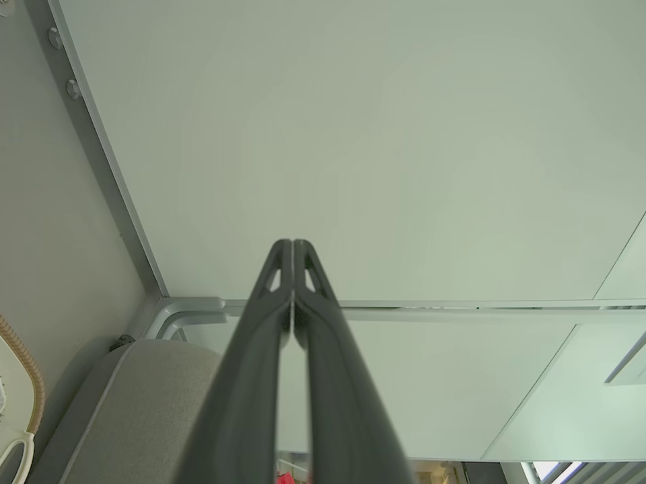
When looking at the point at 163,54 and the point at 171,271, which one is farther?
the point at 171,271

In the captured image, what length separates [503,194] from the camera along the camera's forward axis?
70.4cm

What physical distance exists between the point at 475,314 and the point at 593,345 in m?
0.368

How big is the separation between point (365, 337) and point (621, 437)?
1.193m

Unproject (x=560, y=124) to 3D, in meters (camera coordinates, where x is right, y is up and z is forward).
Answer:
(0.423, 0.210, 0.617)

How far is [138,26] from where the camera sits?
0.497 metres

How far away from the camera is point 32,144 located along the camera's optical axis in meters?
0.513

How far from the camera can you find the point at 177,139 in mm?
620

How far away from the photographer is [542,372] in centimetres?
109.0

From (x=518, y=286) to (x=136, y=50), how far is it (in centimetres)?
99.0

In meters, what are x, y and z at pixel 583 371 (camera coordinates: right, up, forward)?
(0.785, -0.391, 1.066)

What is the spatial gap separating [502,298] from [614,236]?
0.273 metres

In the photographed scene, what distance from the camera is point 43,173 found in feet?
1.773

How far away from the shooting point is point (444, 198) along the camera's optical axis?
71.5cm

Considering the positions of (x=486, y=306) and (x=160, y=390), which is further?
(x=486, y=306)

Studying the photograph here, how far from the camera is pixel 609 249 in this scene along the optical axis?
31.70 inches

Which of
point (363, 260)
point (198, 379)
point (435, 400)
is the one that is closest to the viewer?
point (198, 379)

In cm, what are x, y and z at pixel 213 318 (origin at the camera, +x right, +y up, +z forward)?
(-31.8, -22.5, 94.5)

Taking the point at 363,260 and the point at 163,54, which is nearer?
the point at 163,54

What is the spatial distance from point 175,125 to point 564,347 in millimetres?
1170

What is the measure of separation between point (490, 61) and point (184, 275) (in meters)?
0.803

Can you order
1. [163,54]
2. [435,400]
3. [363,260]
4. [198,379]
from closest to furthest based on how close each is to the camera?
[163,54] → [198,379] → [363,260] → [435,400]

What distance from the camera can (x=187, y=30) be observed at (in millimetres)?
507
